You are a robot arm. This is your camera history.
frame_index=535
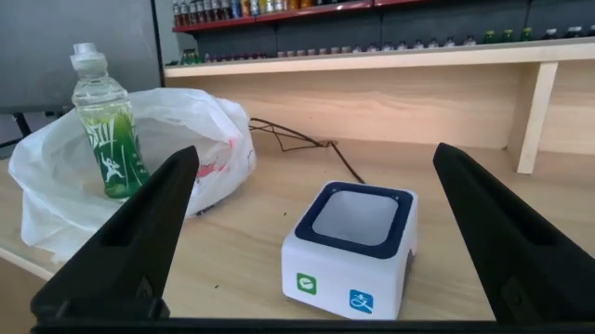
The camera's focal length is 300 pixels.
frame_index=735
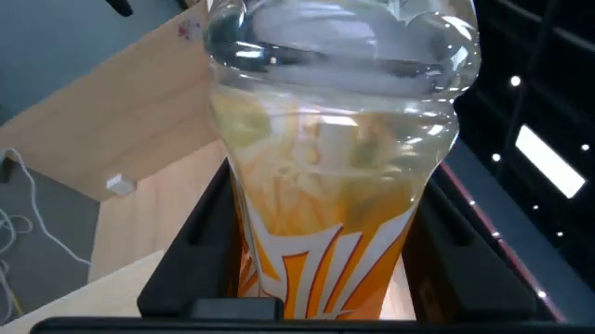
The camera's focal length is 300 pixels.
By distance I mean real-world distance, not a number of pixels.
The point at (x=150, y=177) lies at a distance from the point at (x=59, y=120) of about 0.402 m.
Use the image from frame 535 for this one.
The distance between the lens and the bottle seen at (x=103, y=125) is 0.428 m.
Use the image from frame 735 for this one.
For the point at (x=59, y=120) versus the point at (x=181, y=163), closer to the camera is the point at (x=59, y=120).
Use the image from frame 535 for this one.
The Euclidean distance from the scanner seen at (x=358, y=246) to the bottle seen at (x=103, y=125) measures 0.392 m.
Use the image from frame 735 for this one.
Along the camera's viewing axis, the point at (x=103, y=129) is 1.143 m out.
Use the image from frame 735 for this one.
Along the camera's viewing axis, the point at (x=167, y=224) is 1.161 m out.
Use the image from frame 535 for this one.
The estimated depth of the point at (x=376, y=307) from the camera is 0.218 m.
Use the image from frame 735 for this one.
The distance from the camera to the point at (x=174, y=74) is 1.077 m.
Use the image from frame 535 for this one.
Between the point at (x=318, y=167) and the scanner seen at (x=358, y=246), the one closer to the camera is the scanner seen at (x=358, y=246).
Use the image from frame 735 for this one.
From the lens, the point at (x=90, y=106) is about 1.075 m away.
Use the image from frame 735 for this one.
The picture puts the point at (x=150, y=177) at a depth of 1.357 m.
